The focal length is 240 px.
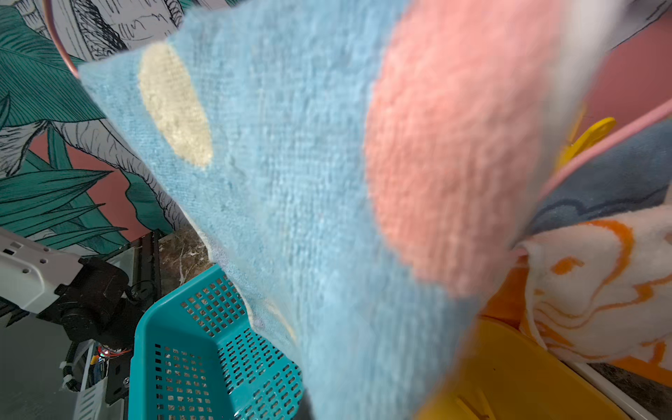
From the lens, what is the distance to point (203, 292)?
1.132 feet

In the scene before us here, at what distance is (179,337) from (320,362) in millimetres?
360

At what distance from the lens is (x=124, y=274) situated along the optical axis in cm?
38.2

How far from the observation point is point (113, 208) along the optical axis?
1.903ft

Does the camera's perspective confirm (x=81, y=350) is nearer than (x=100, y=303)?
No

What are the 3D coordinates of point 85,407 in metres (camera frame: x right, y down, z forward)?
(-0.370, 0.266, 0.350)

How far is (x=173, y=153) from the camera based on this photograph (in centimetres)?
10.0

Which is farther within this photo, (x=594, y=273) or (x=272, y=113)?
(x=594, y=273)

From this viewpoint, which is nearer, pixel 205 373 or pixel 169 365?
pixel 169 365

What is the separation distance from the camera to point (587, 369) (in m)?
0.246

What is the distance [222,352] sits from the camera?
36.4 centimetres

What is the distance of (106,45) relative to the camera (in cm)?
45.8

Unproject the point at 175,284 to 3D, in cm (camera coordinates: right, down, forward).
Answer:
(-33.0, 13.3, 49.2)

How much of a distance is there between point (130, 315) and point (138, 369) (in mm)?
180

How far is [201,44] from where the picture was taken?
2.49 inches

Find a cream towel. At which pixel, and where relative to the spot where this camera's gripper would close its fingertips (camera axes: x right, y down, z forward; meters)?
[600, 276], offset (0.155, -0.018, 0.041)

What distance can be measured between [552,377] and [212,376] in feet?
1.319

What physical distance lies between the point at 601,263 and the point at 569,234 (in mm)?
26
